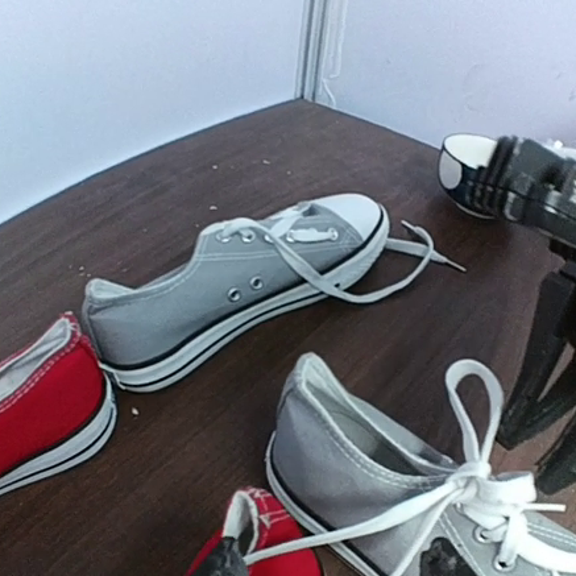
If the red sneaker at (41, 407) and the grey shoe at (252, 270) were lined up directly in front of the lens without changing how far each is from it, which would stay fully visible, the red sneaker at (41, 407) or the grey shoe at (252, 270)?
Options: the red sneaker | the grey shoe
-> the red sneaker
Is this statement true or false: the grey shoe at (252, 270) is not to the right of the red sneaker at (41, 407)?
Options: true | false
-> false
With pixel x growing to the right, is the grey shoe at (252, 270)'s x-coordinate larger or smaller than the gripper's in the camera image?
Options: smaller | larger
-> smaller
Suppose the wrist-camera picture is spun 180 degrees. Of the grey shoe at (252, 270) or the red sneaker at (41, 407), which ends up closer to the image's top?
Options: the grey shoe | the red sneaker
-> the red sneaker
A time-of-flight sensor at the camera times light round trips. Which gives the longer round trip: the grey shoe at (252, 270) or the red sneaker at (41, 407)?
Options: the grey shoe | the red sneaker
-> the grey shoe
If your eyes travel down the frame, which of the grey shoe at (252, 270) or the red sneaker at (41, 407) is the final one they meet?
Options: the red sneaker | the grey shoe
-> the red sneaker
